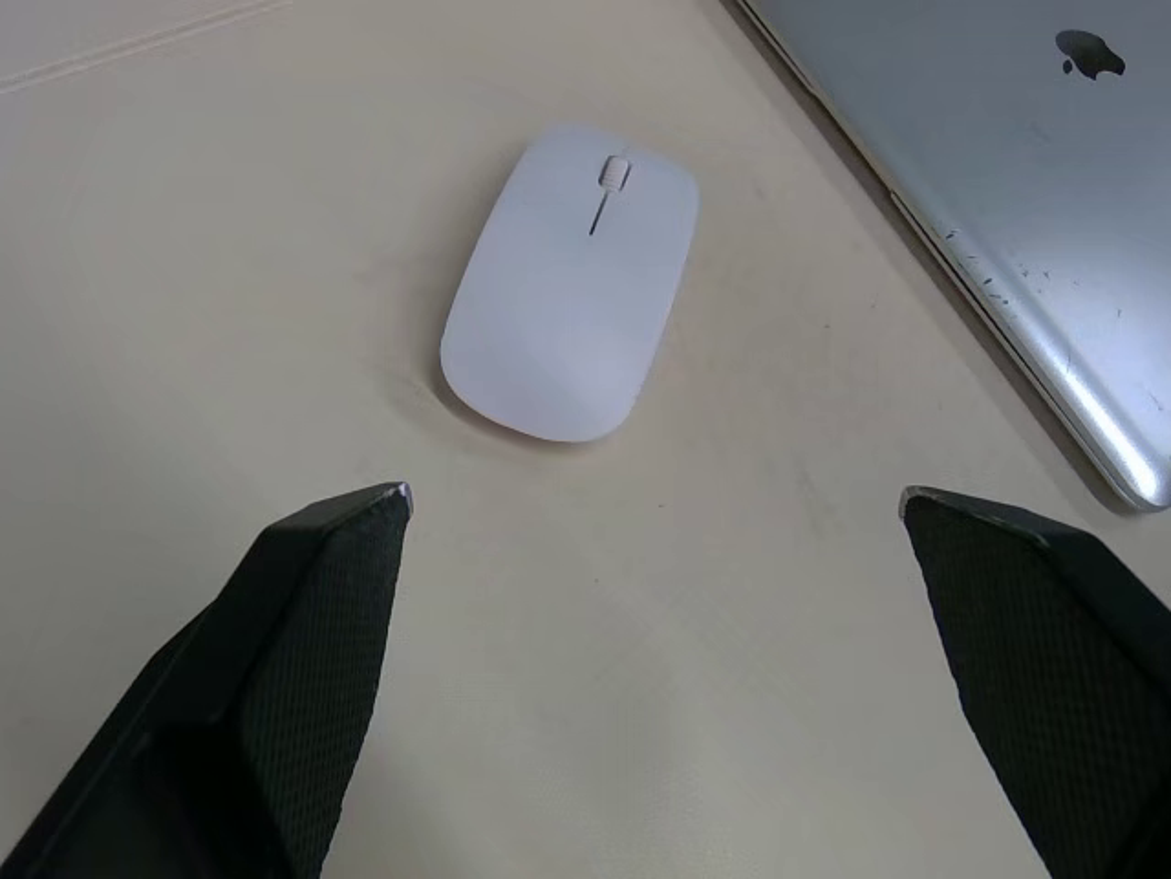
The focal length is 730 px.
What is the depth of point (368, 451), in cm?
17.6
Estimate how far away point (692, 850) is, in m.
0.147
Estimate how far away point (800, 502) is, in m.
0.187
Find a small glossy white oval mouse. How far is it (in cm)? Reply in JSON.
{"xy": [571, 279], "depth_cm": 18.6}
